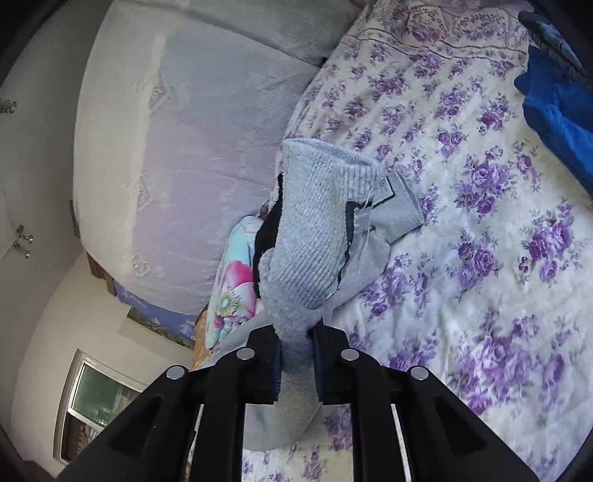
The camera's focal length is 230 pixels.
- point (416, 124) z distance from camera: 0.29 meters
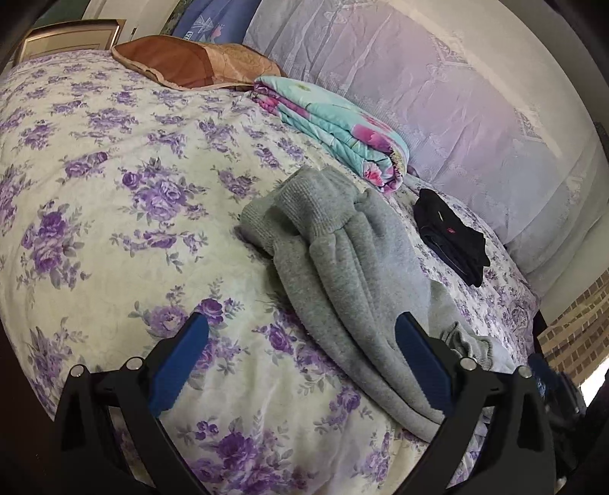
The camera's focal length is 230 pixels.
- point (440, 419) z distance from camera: 0.13 meters
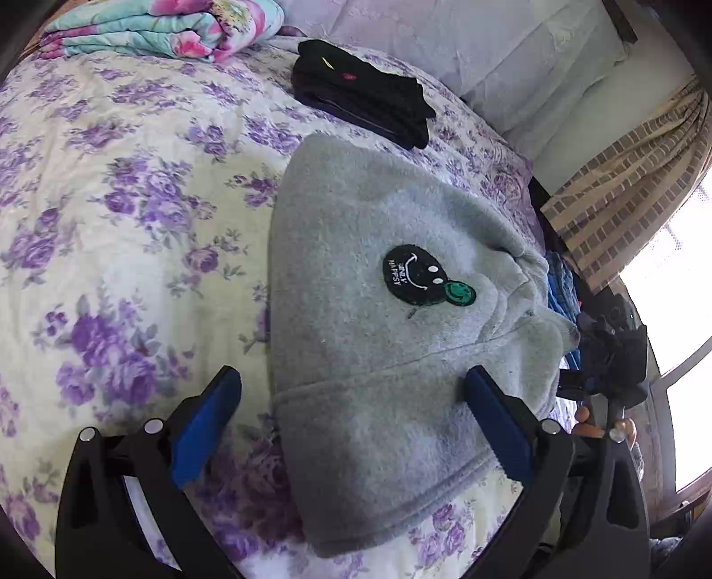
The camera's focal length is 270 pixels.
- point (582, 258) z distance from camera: 0.70 meters
